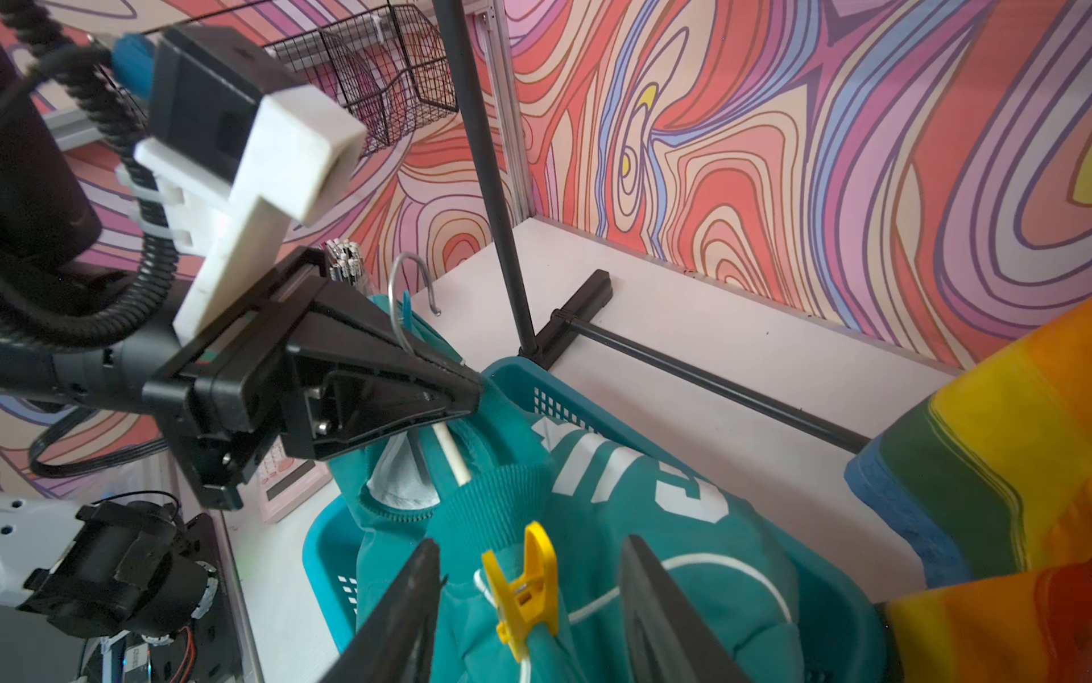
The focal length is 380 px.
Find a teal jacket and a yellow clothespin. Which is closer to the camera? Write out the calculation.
Teal jacket: at (688, 527), depth ≈ 19.2 cm
Yellow clothespin: at (517, 624), depth ≈ 11.5 cm
Depths: 11.5 < 19.2
Closer to the camera: yellow clothespin
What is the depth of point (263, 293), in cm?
16.2
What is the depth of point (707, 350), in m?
0.52
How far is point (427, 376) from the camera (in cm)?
17.1
